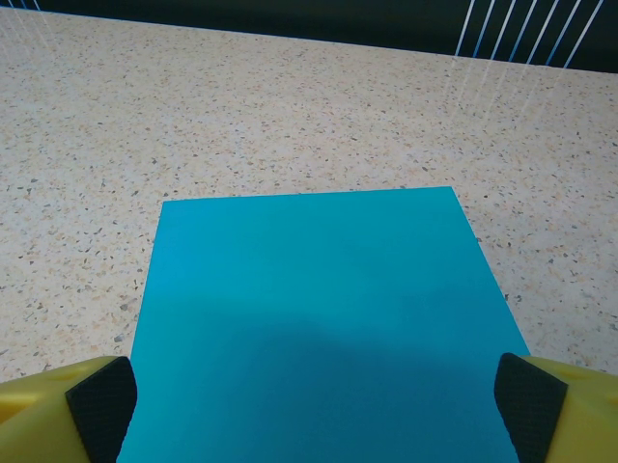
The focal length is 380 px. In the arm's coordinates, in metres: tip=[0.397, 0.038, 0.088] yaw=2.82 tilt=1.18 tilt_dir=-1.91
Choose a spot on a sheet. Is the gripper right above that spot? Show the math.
Sheet: at (319, 319)
Going straight down, the gripper lands at: (309, 448)
Offset right in the image: about 0.005 m
Offset up in the image: about 0.059 m
Image right, in the arm's axes = (cos(yaw), sin(yaw)) = (cos(2.82), sin(2.82)) = (-0.949, 0.316)
Image up, in the arm's axes = (-sin(yaw), cos(yaw)) = (-0.316, -0.949)
Move = offset right * image right + offset up * image up = 0.005 * (-0.949, 0.316) + 0.059 * (-0.316, -0.949) = (-0.023, -0.054) m
Target = tip + move = (0.397, 0.038) + (-0.023, -0.054) = (0.374, -0.016) m
Length of the move = sqrt((-0.023)^2 + (-0.054)^2) = 0.059 m
Lined up (within 0.02 m)? 0.059 >= 0.02, so no
